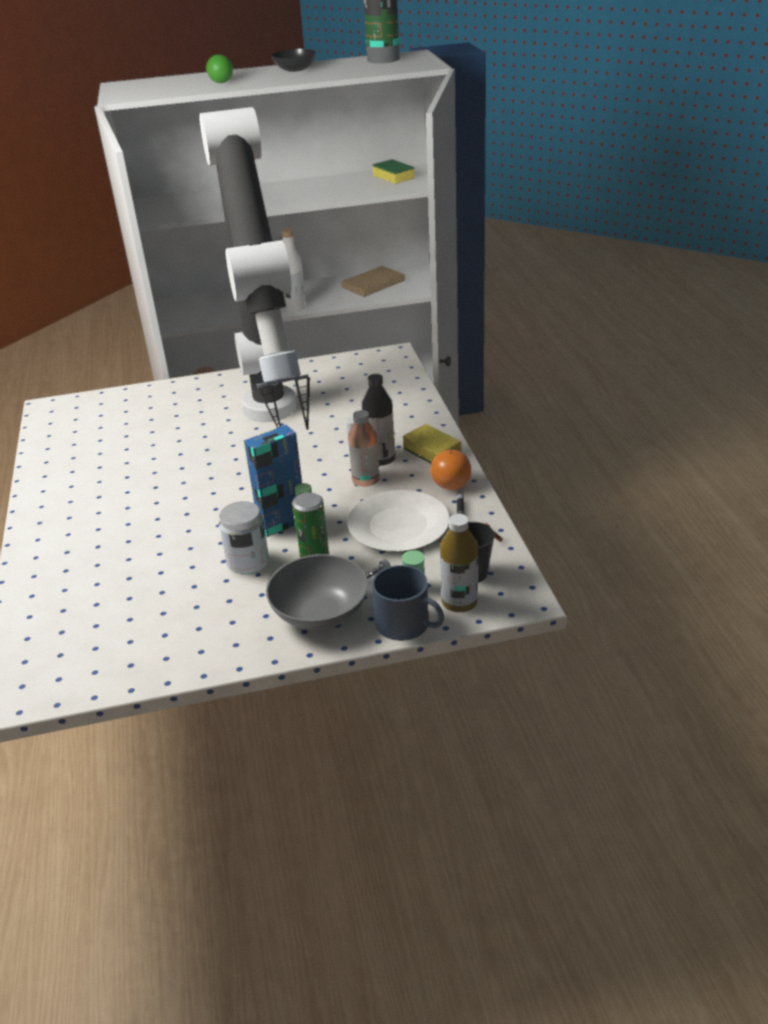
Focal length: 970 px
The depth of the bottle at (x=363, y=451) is 187cm.
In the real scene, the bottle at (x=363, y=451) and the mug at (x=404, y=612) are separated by 45cm, point to point.
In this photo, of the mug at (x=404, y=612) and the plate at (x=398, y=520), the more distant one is the plate.
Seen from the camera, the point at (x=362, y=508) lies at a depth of 184cm.
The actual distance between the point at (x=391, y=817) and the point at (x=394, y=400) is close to 93cm.
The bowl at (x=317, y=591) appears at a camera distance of 166cm.
